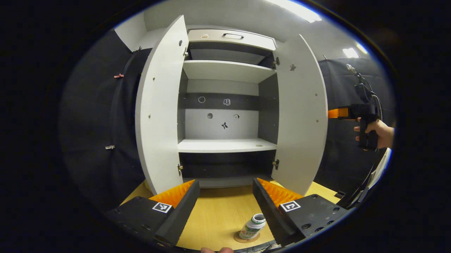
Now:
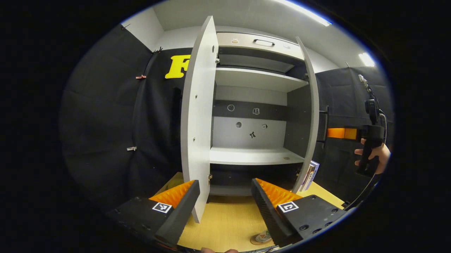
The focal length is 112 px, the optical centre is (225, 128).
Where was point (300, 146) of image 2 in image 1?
[272, 133]
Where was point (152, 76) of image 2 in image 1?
[129, 75]
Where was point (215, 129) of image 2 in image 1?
[187, 121]
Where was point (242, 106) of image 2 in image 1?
[213, 97]
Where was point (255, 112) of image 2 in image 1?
[226, 103]
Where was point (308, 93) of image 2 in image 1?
[275, 80]
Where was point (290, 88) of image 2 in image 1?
[261, 78]
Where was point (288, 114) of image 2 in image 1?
[260, 103]
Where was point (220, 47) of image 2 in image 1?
[190, 42]
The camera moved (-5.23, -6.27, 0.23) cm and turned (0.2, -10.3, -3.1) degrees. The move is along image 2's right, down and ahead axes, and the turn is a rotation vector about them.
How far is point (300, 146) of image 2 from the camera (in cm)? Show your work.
Same point in image 1: (272, 133)
Lens distortion: too large to triangulate
Depth ~ 51.4 cm
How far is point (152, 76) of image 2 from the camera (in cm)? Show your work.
Same point in image 1: (129, 75)
Lens distortion: too large to triangulate
Depth ~ 79.0 cm
